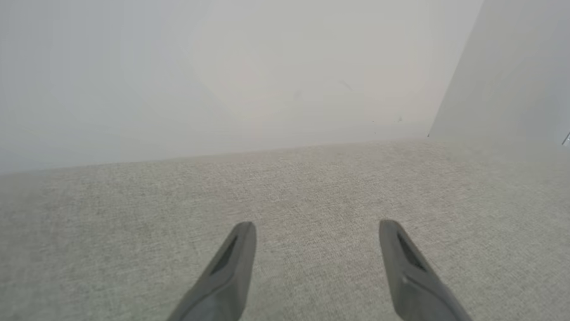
### Checking: how far is the point at [271, 79] from my camera right now? Use mm. Tell me briefly.
401 millimetres, roughly.

### distance from camera to the point at [267, 184]? Use mm. Tell me briefly.
219 millimetres from the camera.

### the depth at the point at [506, 280]? Use mm. Tell me briefly.
It's about 154 millimetres away.

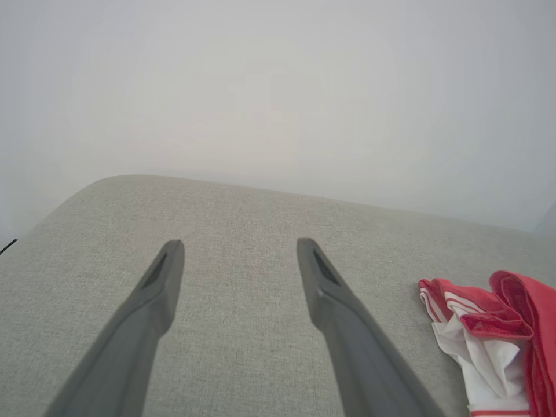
### Checking: how far is the point at [552, 216] from my camera right now? Use mm. Tell me briefly.
732 millimetres, roughly.

### distance from camera to the point at [541, 113]? Use mm. Tell me briefly.
601 millimetres from the camera.

### the depth at the point at [82, 226]? Use mm. Tell me briefly.
It's about 323 millimetres away.

